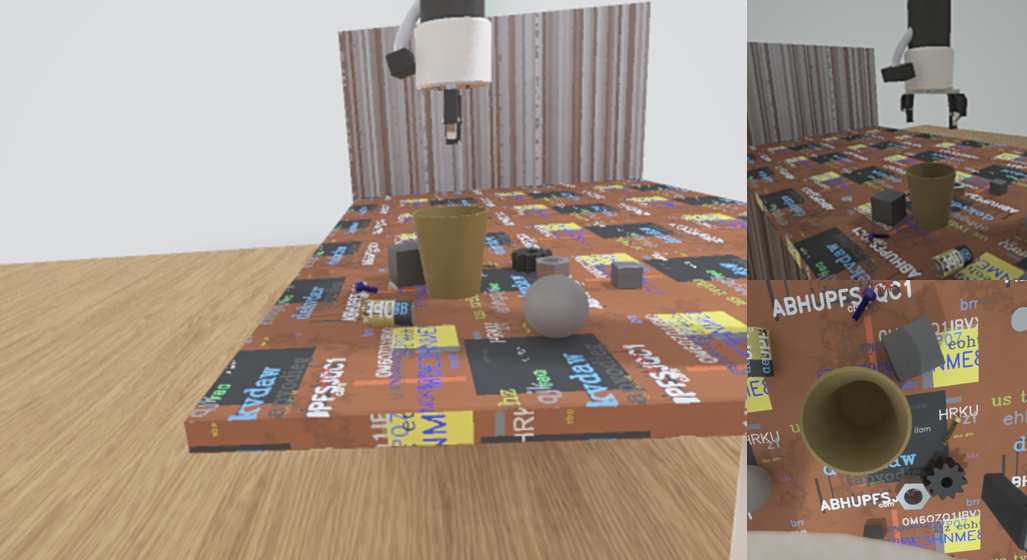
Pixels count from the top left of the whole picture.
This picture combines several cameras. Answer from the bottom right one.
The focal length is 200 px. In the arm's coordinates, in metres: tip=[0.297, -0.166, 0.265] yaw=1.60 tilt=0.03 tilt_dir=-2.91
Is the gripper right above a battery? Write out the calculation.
Battery: pixel (757, 351)
Spot straight below the gripper: (872, 408)
Gap right in the picture: about -0.116 m
Gap up in the picture: about 0.068 m
Picture right, in the arm's axes = (cos(yaw), sin(yaw)) = (cos(1.60), sin(1.60)) = (-0.029, 1.000)
Picture up, in the arm's axes = (-sin(yaw), cos(yaw)) = (-1.000, -0.029)
Move = gap right * picture right + gap up * picture up = -0.116 * (-0.029, 1.000) + 0.068 * (-1.000, -0.029) = (-0.065, -0.118) m
New position = tip + move = (0.297, -0.166) + (-0.065, -0.118) = (0.232, -0.284) m
Distance to move = sqrt((-0.065)^2 + (-0.118)^2) = 0.135 m
Lined up (within 0.02 m)? 0.135 >= 0.02, so no
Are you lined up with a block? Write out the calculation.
Block: pixel (913, 349)
Spot straight below the gripper: (872, 408)
Gap right in the picture: about 0.043 m
Gap up in the picture: about 0.065 m
Picture right, in the arm's axes = (cos(yaw), sin(yaw)) = (cos(1.60), sin(1.60)) = (-0.029, 1.000)
Picture up, in the arm's axes = (-sin(yaw), cos(yaw)) = (-1.000, -0.029)
Move = gap right * picture right + gap up * picture up = 0.043 * (-0.029, 1.000) + 0.065 * (-1.000, -0.029) = (-0.066, 0.041) m
New position = tip + move = (0.297, -0.166) + (-0.066, 0.041) = (0.231, -0.125) m
Distance to move = sqrt((-0.066)^2 + 0.041^2) = 0.078 m
Lined up (within 0.02 m)? 0.078 >= 0.02, so no
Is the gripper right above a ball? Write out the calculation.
Ball: pixel (749, 488)
Spot straight below the gripper: (872, 408)
Gap right in the picture: about -0.139 m
Gap up in the picture: about -0.078 m
Picture right, in the arm's axes = (cos(yaw), sin(yaw)) = (cos(1.60), sin(1.60)) = (-0.029, 1.000)
Picture up, in the arm's axes = (-sin(yaw), cos(yaw)) = (-1.000, -0.029)
Move = gap right * picture right + gap up * picture up = -0.139 * (-0.029, 1.000) + (-0.078) * (-1.000, -0.029) = (0.082, -0.137) m
New position = tip + move = (0.297, -0.166) + (0.082, -0.137) = (0.379, -0.303) m
Distance to move = sqrt(0.082^2 + (-0.137)^2) = 0.160 m
Lined up (within 0.02 m)? 0.160 >= 0.02, so no
